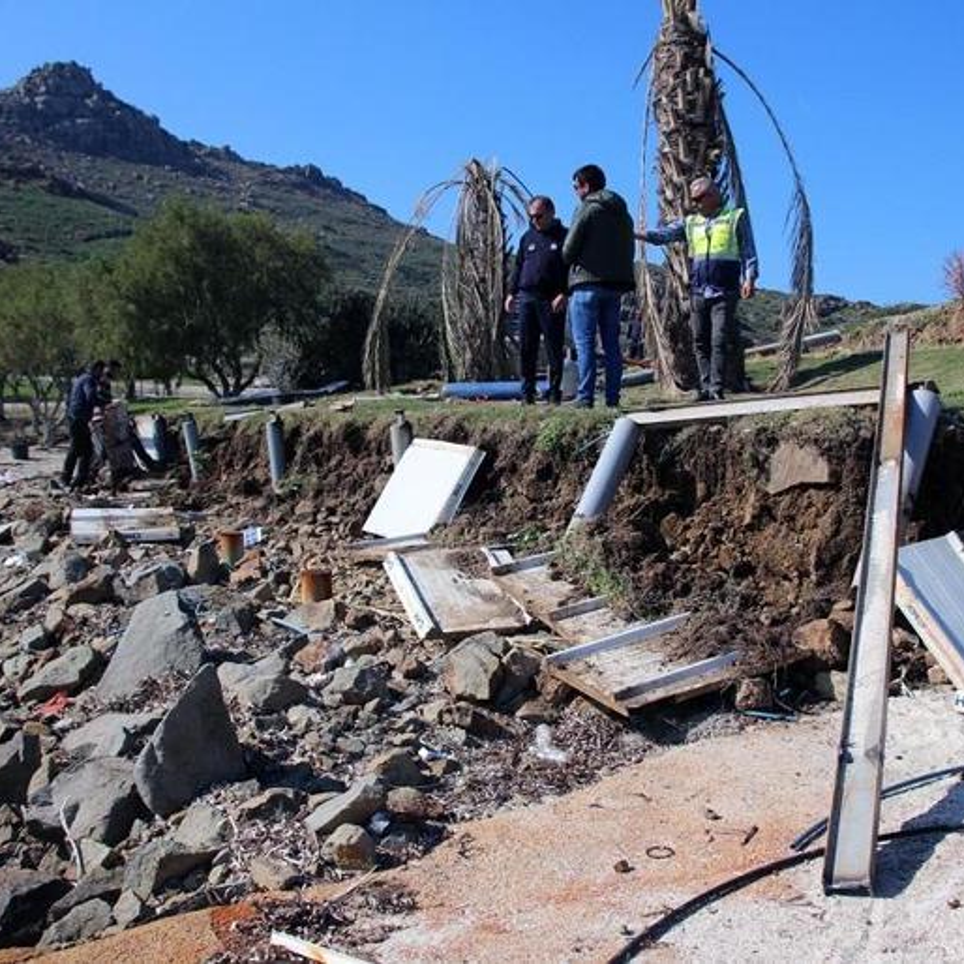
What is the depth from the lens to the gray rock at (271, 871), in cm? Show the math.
Edges: (248, 868), (300, 880)
Actual size across the view ~ 21.7 cm
Size in the image = sqrt((300 - 248)**2 + (880 - 868)**2) = 53 px
Focal length ~ 1110 px
Depth = focal length * actual size / size in the image = 1110 * 21.7 / 53 = 454.5 cm
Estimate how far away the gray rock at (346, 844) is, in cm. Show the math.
Edges: (322, 847), (376, 846)
Actual size across the view ~ 22.2 cm
Size in the image = sqrt((376 - 322)**2 + (847 - 846)**2) = 54 px
Depth = focal length * actual size / size in the image = 1110 * 22.2 / 54 = 456.3 cm
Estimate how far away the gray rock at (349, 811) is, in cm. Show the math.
Edges: (307, 831), (384, 786)
Actual size across the view ~ 38.0 cm
Size in the image = sqrt((384 - 307)**2 + (831 - 786)**2) = 89 px
Depth = focal length * actual size / size in the image = 1110 * 38.0 / 89 = 473.9 cm
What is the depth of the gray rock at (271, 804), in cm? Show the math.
Edges: (236, 810), (299, 796)
Actual size across the view ~ 29.1 cm
Size in the image = sqrt((299 - 236)**2 + (810 - 796)**2) = 65 px
Depth = focal length * actual size / size in the image = 1110 * 29.1 / 65 = 496.9 cm
